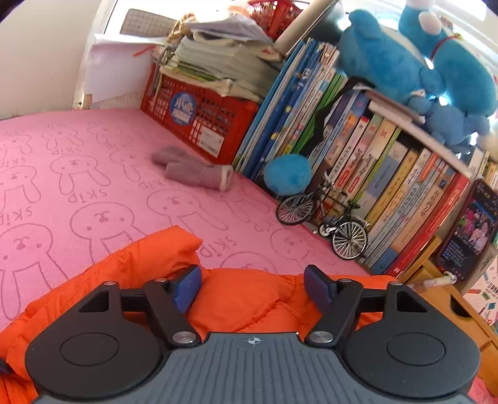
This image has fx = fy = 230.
Moving sideways, through which edge could the pink rabbit-print cloth seen at (83,191) leave the frame only after the longer trip: right or left? Return JSON.
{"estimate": "right"}
Which way, right or left, should you tell someone standing behind the camera and facing the same way to turn so the pink rabbit-print cloth seen at (83,191) is straight ahead? Return JSON.
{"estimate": "left"}
